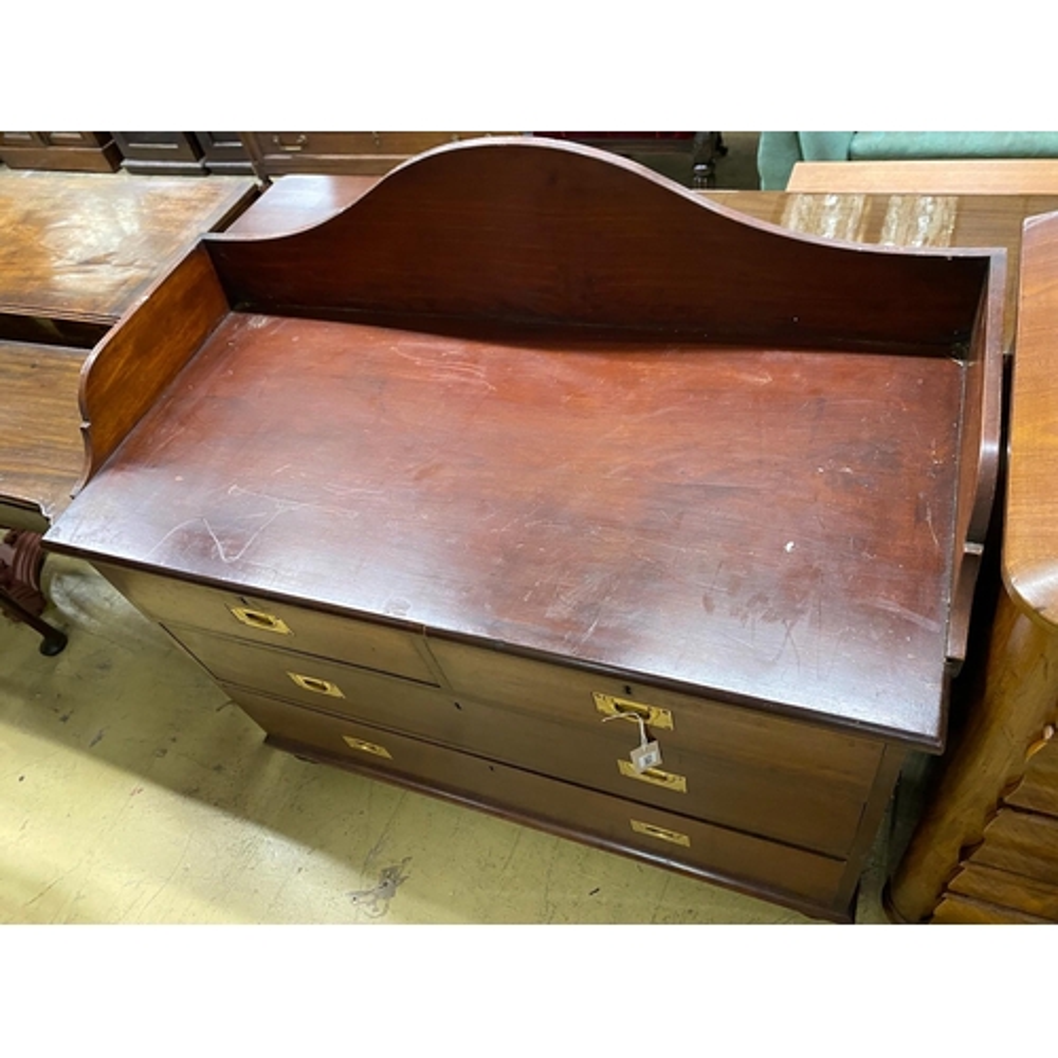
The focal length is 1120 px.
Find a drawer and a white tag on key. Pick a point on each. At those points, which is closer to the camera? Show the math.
Drawer: pixel (551, 743), depth ~ 144.9 cm
White tag on key: pixel (644, 745), depth ~ 126.9 cm
Depths: 126.9 < 144.9
Answer: white tag on key
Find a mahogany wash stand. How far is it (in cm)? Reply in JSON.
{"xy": [570, 502], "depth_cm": 128.1}
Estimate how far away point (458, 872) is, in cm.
178.9
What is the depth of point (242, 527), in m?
1.358
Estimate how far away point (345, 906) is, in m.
1.784
